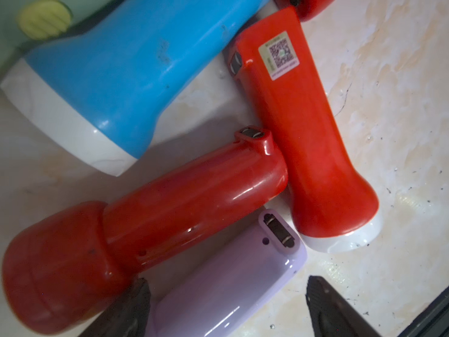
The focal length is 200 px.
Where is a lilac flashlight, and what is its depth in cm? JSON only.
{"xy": [215, 304], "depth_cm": 10.1}
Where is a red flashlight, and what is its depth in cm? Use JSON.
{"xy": [108, 242], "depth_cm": 8.3}
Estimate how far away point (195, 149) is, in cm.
12.0
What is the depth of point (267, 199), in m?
0.104
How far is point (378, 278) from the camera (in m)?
0.186
